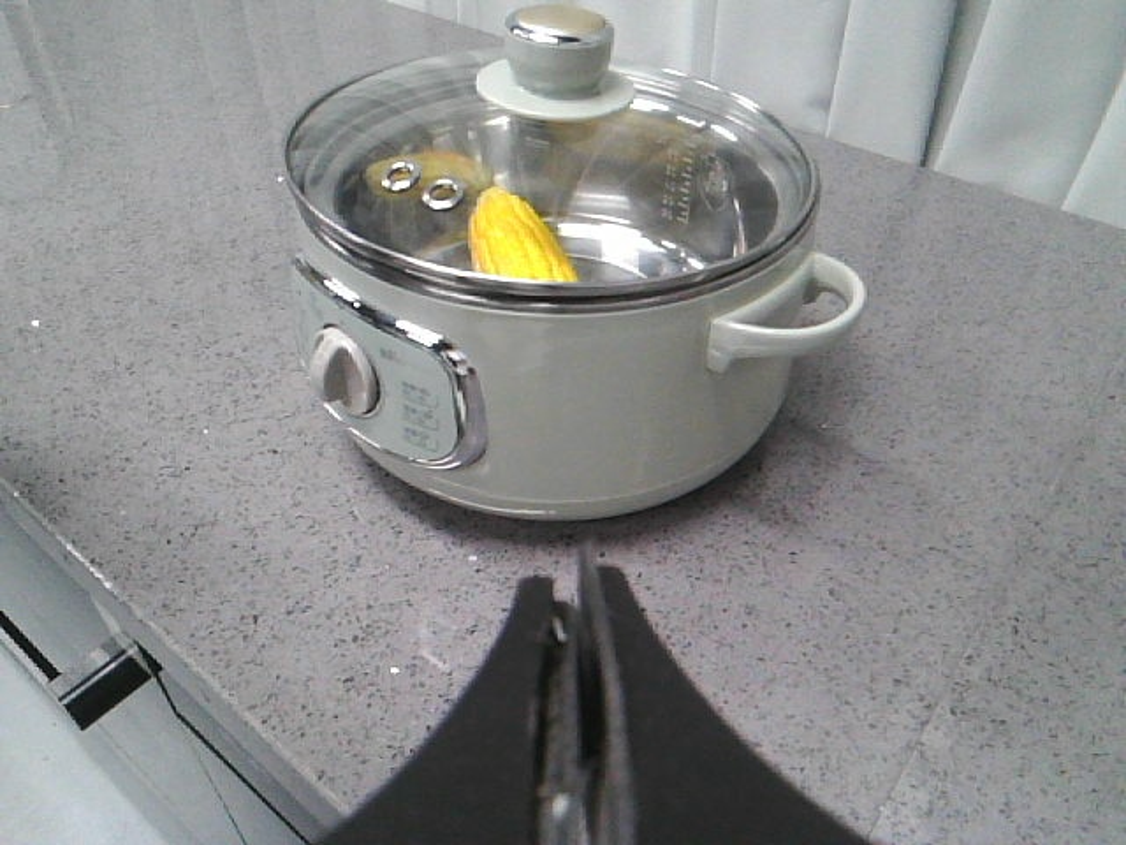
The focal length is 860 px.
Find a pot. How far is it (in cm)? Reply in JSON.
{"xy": [600, 395], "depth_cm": 33.8}
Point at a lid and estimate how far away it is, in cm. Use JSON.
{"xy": [396, 159], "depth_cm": 44.4}
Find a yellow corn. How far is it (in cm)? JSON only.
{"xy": [514, 245], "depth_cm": 42.7}
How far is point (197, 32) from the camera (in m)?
0.918
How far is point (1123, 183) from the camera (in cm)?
62.6
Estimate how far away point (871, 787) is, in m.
0.322
